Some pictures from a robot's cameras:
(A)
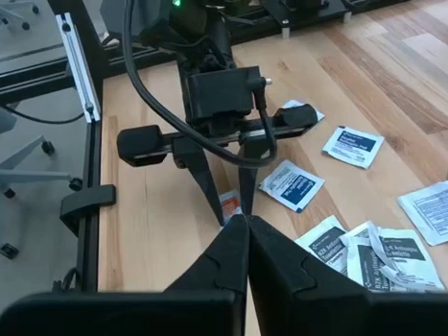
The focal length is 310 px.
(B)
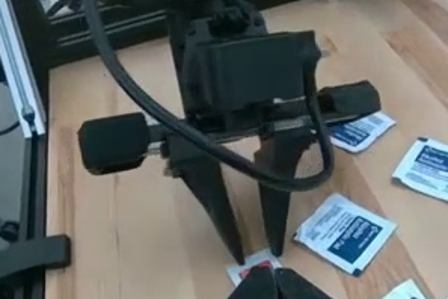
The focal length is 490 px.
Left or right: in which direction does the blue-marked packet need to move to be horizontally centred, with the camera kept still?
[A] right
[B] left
B
